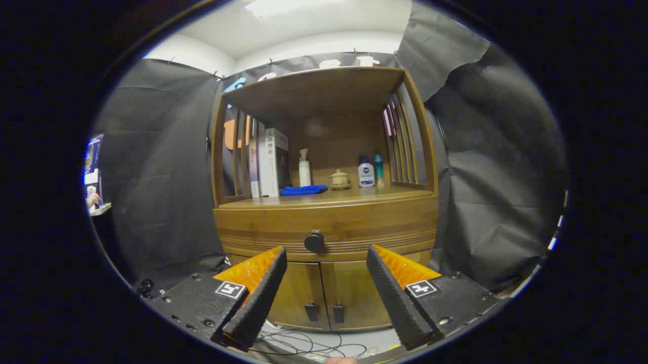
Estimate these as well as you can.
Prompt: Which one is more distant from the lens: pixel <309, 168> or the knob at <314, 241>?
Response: Pixel <309, 168>.

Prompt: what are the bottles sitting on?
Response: A wooden cabinet shelf

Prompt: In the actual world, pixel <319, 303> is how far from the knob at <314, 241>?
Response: 259 millimeters.

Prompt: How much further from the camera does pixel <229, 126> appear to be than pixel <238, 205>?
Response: 659 millimeters.

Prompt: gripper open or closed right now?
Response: Open

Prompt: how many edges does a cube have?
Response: 12 edges

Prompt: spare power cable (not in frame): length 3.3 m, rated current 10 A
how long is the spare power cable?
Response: The spare power cable is 3.3 m long.

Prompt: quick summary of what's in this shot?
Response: A wide-angle view of a wooden cabinet with books, bottles, a blue cloth and a small lidded pot on its shelf, with dark sheeting on both sides and two gripper fingers in front.

